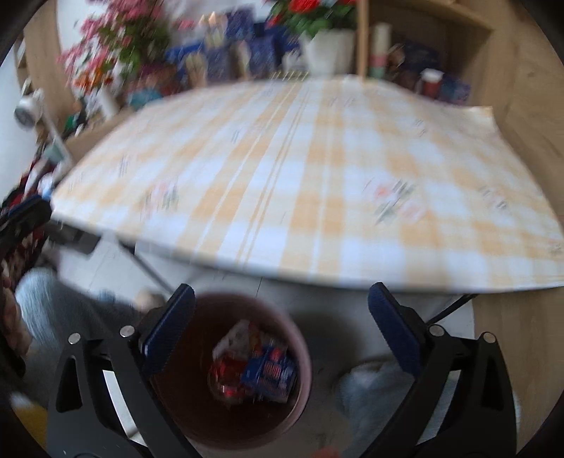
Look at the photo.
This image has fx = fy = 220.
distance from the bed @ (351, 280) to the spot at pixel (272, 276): bed not visible
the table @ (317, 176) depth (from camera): 9.2 inches
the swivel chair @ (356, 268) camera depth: no swivel chair in this image
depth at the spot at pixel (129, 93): 24.1 inches
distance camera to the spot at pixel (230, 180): 9.6 inches
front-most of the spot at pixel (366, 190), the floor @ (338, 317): the spot at pixel (366, 190)
